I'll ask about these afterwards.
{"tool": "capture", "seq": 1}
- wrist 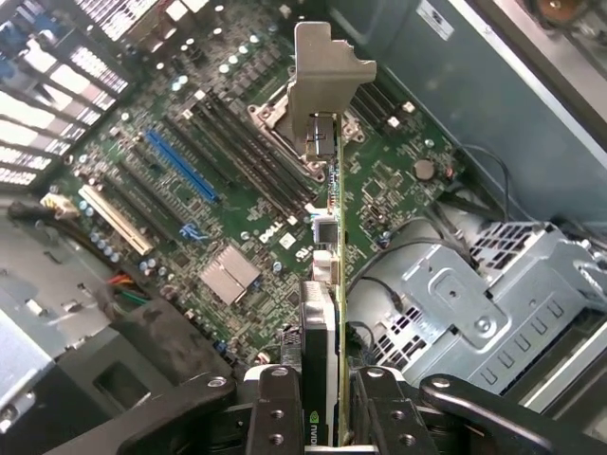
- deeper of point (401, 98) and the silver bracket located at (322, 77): Point (401, 98).
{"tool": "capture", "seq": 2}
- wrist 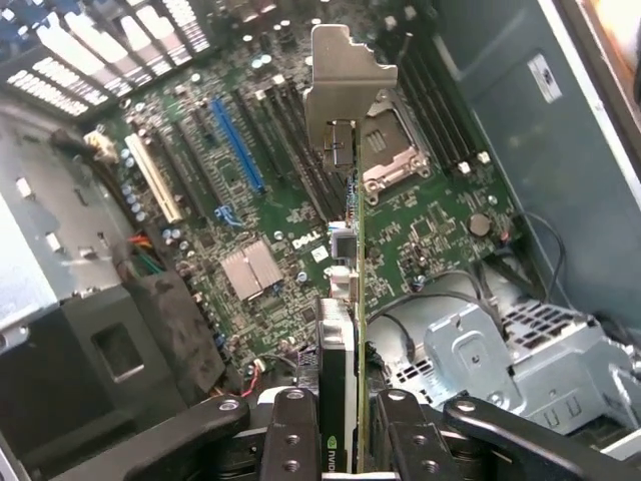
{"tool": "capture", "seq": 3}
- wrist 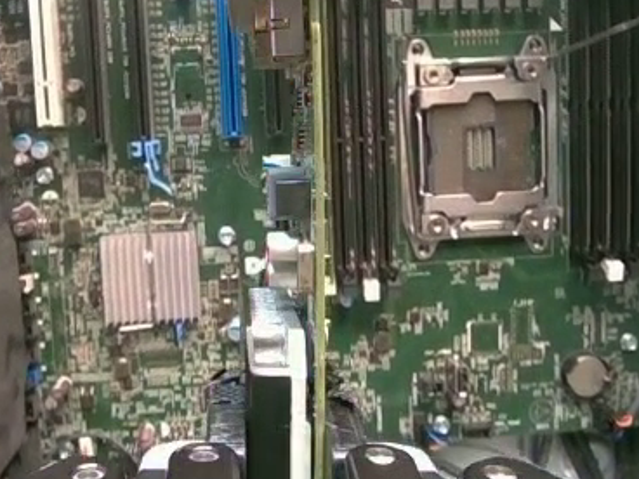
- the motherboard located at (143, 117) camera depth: 30.1 cm.
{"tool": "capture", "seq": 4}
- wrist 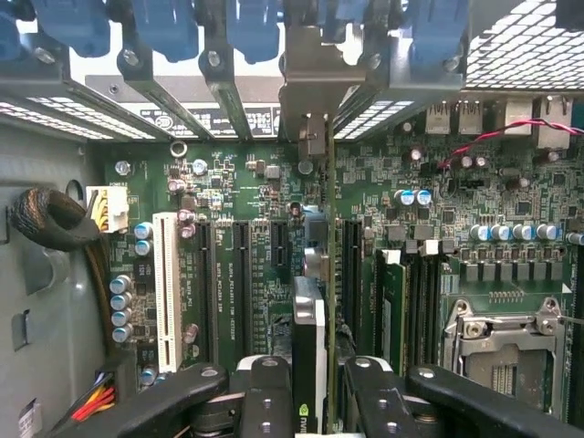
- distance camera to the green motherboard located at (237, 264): 20.2 cm.
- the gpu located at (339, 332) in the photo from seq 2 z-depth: 13.0 cm.
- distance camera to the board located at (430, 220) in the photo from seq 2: 37.1 cm.
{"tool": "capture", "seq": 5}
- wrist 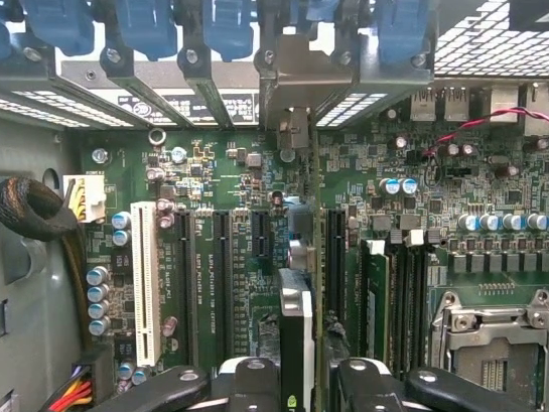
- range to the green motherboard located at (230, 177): 21.5 cm.
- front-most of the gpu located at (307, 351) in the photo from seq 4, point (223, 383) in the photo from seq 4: Point (223, 383) in the photo from seq 4.
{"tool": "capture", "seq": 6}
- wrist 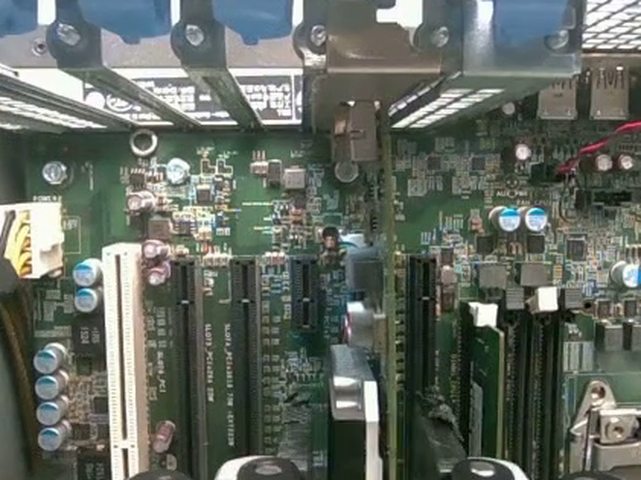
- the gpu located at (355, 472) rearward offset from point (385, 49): 4.1 cm.
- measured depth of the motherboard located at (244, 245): 21.1 cm.
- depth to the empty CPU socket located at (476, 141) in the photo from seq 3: 32.7 cm.
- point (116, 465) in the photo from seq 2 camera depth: 7.5 cm.
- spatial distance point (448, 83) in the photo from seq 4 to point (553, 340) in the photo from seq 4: 19.8 cm.
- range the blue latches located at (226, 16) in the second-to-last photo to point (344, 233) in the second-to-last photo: 14.3 cm.
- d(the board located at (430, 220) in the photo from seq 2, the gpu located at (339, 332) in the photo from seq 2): 26.5 cm.
